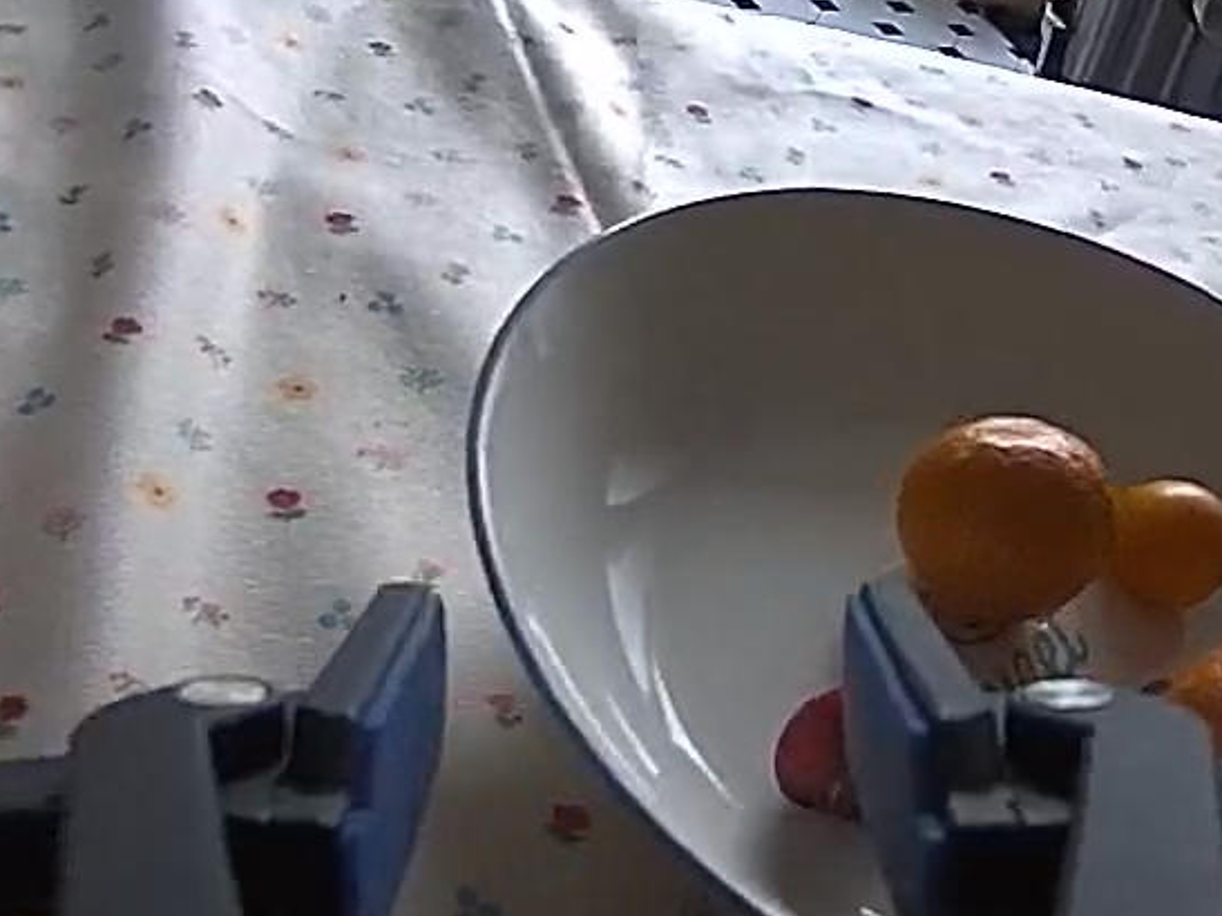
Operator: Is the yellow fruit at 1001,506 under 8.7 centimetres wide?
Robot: Yes.
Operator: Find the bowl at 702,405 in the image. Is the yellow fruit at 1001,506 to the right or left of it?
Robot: Right.
